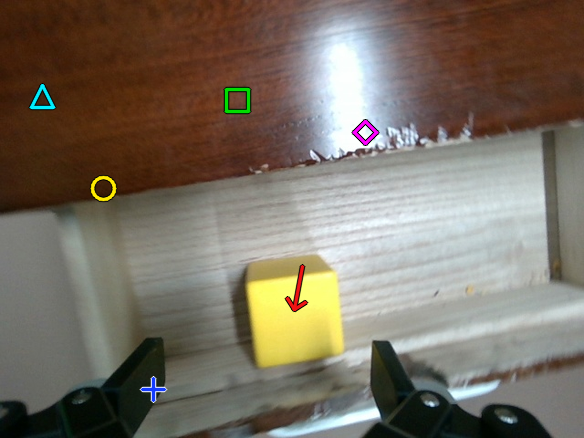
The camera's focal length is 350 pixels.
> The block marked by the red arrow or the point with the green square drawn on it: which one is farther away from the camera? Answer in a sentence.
For the block marked by the red arrow versus the point with the green square drawn on it, the deeper object is the block marked by the red arrow.
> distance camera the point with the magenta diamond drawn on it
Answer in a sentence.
The estimated depth of the point with the magenta diamond drawn on it from the camera is 147 mm.
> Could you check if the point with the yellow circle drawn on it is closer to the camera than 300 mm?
Yes
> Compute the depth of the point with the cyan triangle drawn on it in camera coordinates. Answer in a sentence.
Seen from the camera, the point with the cyan triangle drawn on it lies at a depth of 134 mm.
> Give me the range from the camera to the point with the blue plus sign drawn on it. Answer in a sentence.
Looking through the camera, the point with the blue plus sign drawn on it is about 139 mm away.
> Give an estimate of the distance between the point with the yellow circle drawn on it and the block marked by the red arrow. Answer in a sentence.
Measured in 3D, the distance from the point with the yellow circle drawn on it to the block marked by the red arrow is 110 mm.
